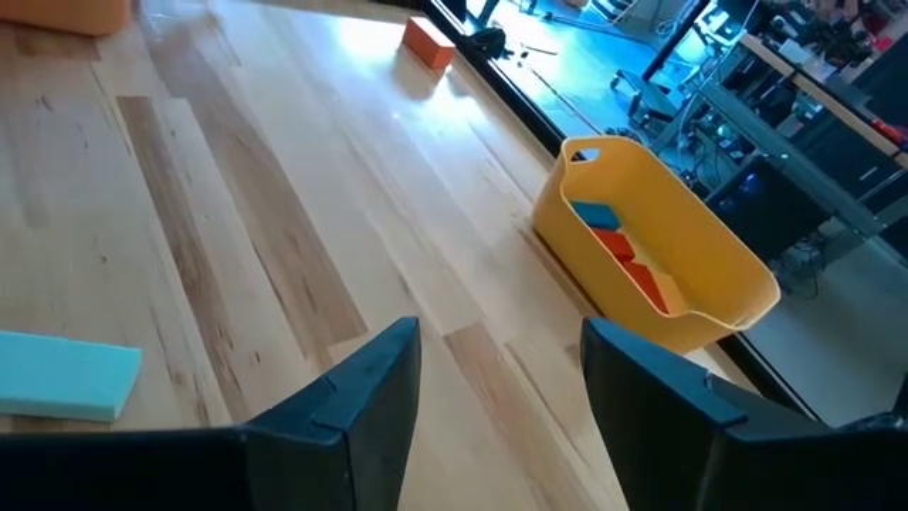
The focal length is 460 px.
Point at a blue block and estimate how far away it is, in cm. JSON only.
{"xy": [67, 378], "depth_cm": 18.9}
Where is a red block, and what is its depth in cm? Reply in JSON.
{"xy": [427, 41], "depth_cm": 54.3}
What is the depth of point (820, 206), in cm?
223.8
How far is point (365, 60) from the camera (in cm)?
49.9
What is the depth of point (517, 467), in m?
0.27
